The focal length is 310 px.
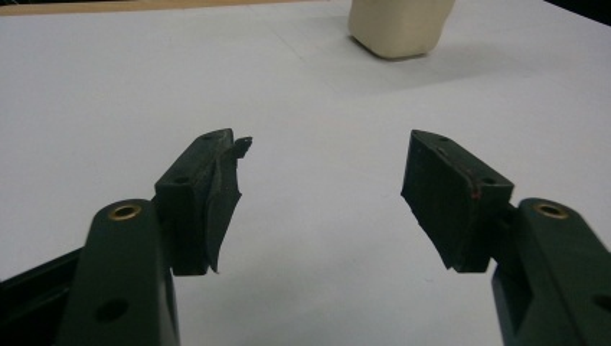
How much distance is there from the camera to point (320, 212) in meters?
0.178

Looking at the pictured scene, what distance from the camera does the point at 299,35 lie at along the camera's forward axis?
1.140 ft

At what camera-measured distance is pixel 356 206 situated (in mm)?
183

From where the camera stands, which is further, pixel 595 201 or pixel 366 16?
pixel 366 16

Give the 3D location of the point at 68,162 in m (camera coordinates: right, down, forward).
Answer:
(-0.141, -0.007, 0.185)

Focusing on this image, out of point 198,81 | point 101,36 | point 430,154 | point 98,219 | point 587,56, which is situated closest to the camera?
point 98,219

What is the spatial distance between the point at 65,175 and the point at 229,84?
0.444 ft

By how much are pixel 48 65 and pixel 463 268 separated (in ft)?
1.073

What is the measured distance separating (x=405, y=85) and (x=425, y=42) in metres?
0.067

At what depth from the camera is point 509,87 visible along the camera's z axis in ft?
1.022

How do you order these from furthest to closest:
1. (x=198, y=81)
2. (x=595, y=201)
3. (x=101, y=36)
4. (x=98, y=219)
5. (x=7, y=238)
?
(x=101, y=36) → (x=198, y=81) → (x=595, y=201) → (x=7, y=238) → (x=98, y=219)

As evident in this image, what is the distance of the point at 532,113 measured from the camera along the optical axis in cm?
28.0

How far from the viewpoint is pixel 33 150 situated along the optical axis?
18.8cm

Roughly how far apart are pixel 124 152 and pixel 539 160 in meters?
0.291

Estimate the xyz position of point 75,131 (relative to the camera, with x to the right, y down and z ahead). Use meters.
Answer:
(-0.151, -0.027, 0.204)

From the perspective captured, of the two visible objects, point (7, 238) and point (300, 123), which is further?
point (300, 123)

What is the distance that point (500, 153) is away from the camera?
0.766 feet

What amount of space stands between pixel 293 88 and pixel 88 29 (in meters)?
0.220

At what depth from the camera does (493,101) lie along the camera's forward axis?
28.7cm

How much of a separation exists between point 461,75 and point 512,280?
0.299 meters

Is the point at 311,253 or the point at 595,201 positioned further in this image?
the point at 595,201

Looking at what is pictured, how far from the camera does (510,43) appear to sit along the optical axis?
1.301 ft

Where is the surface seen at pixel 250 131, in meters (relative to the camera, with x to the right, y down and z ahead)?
(-0.039, -0.029, 0.221)
